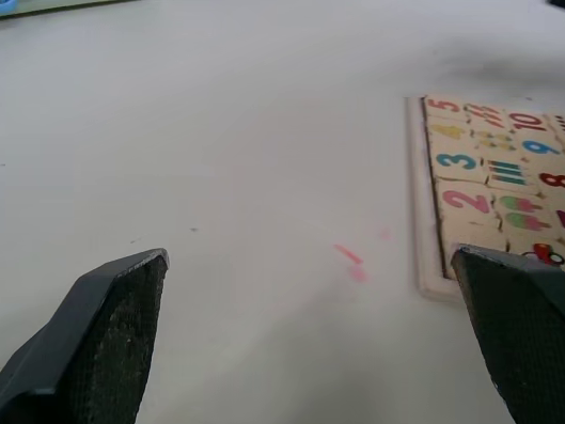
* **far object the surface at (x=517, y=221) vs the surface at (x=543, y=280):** The surface at (x=517, y=221)
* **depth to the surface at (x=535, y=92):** 0.346 m
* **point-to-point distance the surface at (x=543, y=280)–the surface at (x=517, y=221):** 0.146 m
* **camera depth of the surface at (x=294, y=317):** 0.154 m
